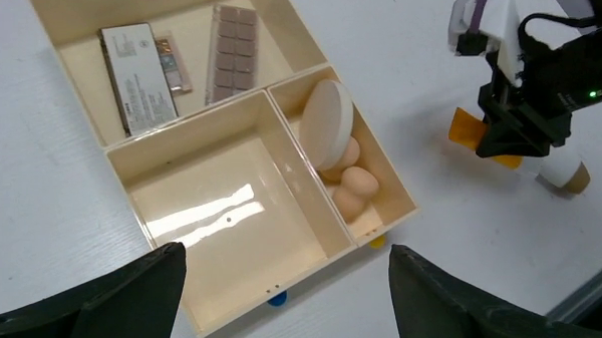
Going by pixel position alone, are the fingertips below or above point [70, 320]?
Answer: above
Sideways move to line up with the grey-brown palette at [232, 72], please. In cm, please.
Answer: left by 6.9 cm
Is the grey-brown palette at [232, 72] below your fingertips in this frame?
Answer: no
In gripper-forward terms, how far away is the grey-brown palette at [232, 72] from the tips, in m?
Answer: 0.298 m
